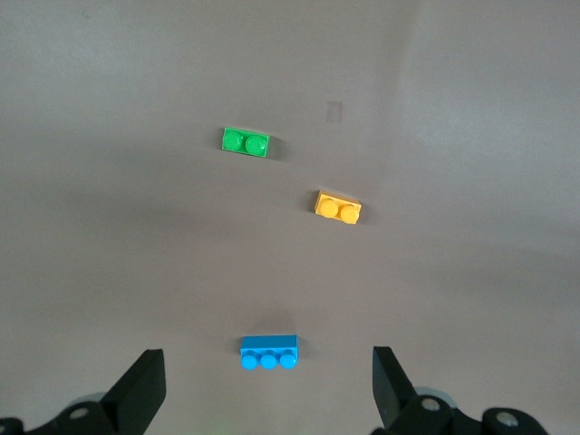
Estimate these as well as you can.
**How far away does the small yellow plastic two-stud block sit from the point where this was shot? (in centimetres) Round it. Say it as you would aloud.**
fifty-one centimetres

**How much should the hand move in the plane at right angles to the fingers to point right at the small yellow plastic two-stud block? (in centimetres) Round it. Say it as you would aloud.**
right: seven centimetres, then up: five centimetres

